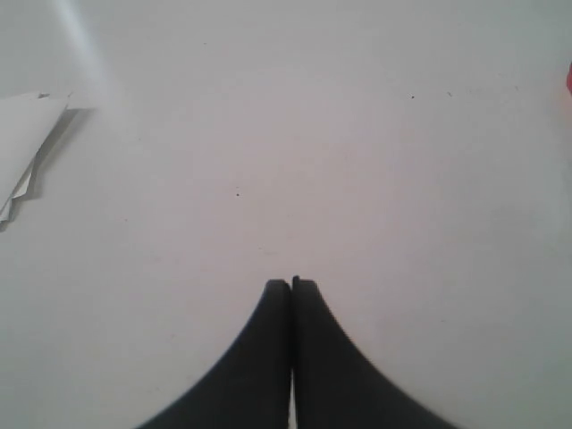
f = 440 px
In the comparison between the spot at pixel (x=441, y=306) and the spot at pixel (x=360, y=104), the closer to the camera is the spot at pixel (x=441, y=306).
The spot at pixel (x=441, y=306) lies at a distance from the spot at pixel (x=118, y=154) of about 0.302 m.
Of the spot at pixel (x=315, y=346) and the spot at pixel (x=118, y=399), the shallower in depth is the spot at pixel (x=315, y=346).
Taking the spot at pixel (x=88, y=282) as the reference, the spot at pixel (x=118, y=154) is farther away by 0.105 m.
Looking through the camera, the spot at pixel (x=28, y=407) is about 0.246 m away.
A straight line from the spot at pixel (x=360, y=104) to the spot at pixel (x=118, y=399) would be 0.323 m long.
